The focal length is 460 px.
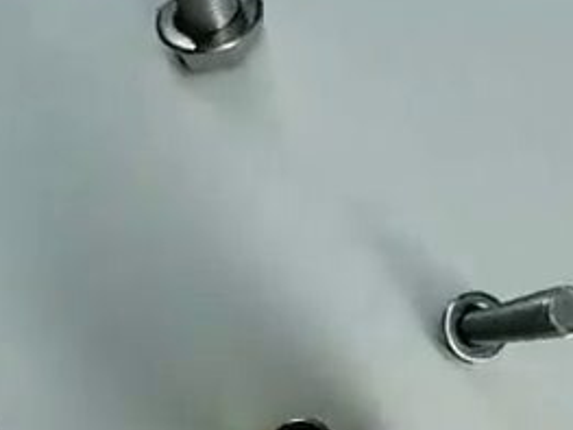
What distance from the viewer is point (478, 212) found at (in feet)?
0.446

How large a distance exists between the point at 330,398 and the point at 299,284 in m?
0.034

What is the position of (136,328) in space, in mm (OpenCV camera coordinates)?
(-45, 34, 131)

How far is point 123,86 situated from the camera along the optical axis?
15.6 centimetres

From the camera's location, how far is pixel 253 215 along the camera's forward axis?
0.456 feet

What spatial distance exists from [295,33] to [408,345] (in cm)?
11.3

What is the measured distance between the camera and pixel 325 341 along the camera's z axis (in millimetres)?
127

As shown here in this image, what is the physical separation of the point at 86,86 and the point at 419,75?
0.398ft

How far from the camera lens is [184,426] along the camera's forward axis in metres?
0.122

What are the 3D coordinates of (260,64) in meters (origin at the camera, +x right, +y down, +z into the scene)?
(-0.009, -0.053, 0.155)

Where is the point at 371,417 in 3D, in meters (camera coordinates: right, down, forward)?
(0.024, 0.057, 0.120)

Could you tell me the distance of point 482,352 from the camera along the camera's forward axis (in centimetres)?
11.6

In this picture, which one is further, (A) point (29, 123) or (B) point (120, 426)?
(A) point (29, 123)

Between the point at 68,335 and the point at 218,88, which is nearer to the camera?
the point at 68,335

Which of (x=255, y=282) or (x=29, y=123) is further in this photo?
(x=29, y=123)

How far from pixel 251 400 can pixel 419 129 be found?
9.9cm

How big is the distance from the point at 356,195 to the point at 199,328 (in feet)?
0.202

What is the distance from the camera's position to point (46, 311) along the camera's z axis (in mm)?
134

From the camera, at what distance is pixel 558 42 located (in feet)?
0.509

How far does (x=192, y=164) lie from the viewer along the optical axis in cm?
14.5
